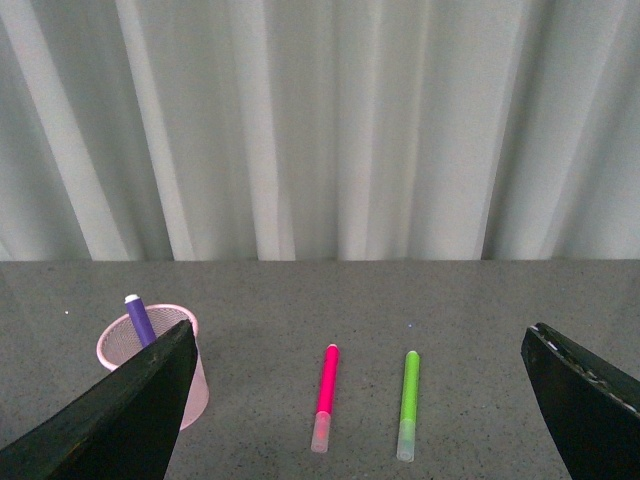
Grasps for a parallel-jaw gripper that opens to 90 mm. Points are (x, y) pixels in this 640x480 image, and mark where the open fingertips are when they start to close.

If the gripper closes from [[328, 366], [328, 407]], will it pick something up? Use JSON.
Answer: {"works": false, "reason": "too_narrow"}

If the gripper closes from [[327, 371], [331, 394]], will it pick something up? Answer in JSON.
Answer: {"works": false, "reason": "too_narrow"}

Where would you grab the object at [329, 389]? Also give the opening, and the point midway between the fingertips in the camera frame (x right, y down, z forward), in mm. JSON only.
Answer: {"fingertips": [[310, 392], [343, 396]], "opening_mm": 36, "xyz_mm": [7, 161, 426]}

